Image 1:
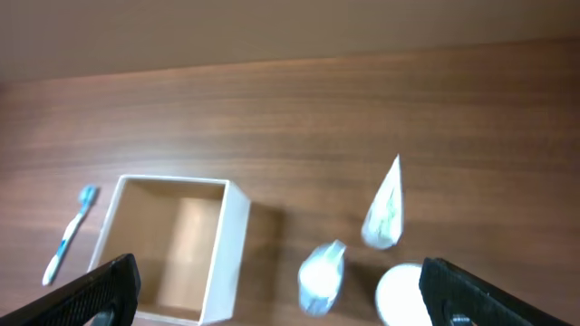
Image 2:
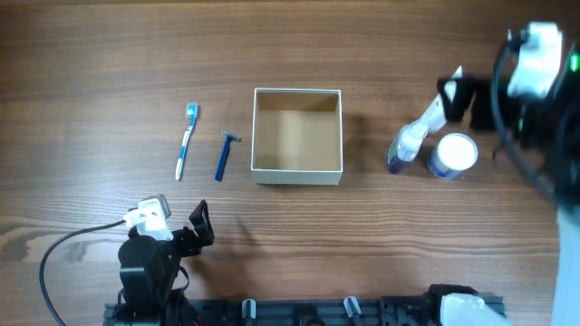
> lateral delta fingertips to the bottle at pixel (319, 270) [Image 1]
3.0 cm to the right
